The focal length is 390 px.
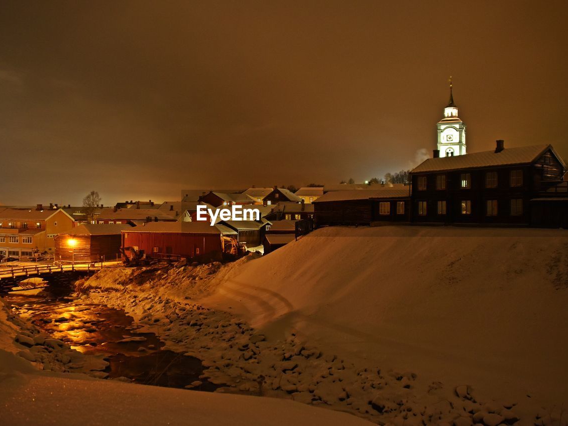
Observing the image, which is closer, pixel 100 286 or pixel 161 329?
pixel 161 329

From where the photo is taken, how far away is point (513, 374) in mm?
13376

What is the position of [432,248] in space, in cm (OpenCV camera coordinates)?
(944, 227, 2472)

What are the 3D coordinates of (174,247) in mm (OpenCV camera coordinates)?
(-13538, 4321, 47169)

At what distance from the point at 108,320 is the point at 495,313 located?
23.1m

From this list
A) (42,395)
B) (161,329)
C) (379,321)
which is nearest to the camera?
(42,395)

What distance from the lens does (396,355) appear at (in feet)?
51.3

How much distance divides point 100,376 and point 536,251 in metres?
22.0

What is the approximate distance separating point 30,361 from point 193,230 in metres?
32.8

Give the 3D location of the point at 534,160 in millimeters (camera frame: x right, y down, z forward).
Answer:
(19019, -4007, 29597)

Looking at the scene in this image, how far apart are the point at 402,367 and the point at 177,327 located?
14.0 meters

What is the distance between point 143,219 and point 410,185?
5619 centimetres

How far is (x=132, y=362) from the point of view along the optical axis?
18.0 metres

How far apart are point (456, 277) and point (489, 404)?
930cm

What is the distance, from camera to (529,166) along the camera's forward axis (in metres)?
29.7

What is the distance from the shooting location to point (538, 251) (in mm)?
20745

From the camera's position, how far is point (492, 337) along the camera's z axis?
15619 mm

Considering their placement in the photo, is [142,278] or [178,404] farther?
[142,278]

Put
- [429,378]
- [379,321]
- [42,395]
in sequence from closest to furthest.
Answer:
[42,395]
[429,378]
[379,321]

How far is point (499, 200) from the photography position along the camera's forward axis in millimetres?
31142

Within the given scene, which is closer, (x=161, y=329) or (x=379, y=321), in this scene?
(x=379, y=321)

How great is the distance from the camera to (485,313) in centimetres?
1710

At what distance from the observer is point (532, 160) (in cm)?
2956
